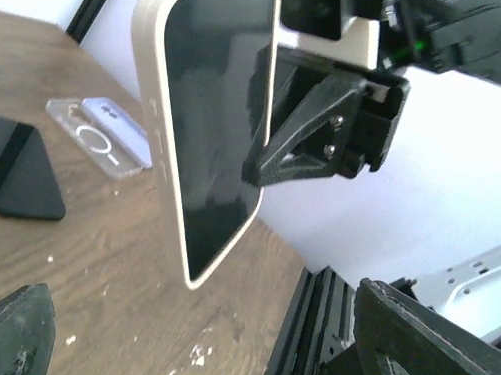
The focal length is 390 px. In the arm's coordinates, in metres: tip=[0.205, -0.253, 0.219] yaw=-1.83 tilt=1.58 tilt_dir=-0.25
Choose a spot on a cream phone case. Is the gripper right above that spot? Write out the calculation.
Cream phone case: pixel (155, 3)
Spot straight below the gripper: below the picture
Error right in the picture ≈ -0.051 m
Error up in the picture ≈ 0.044 m
Picture right, in the arm's axes = (cos(yaw), sin(yaw)) = (cos(-1.83), sin(-1.83)) = (-0.256, -0.967)
Picture up, in the arm's axes = (-sin(yaw), cos(yaw)) = (0.967, -0.256)
Move = error right × picture right + error up × picture up = -0.051 × (-0.256, -0.967) + 0.044 × (0.967, -0.256) = (0.056, 0.038) m
Goal = tip + move = (0.205, -0.253) + (0.056, 0.038) = (0.261, -0.215) m
Distance to move = √(0.056² + 0.038²) = 0.068 m
Lined up (within 0.02 m)? 0.068 ≥ 0.02, so no
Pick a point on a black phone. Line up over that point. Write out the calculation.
Black phone: pixel (20, 176)
Spot straight below the gripper: below the picture
Error right in the picture ≈ -0.088 m
Error up in the picture ≈ 0.283 m
Picture right, in the arm's axes = (cos(yaw), sin(yaw)) = (cos(-1.83), sin(-1.83)) = (-0.256, -0.967)
Picture up, in the arm's axes = (-sin(yaw), cos(yaw)) = (0.967, -0.256)
Move = error right × picture right + error up × picture up = -0.088 × (-0.256, -0.967) + 0.283 × (0.967, -0.256) = (0.296, 0.013) m
Goal = tip + move = (0.205, -0.253) + (0.296, 0.013) = (0.501, -0.240) m
Distance to move = √(0.296² + 0.013²) = 0.296 m
Lined up to begin with (within 0.02 m)? 0.296 ≥ 0.02, so no
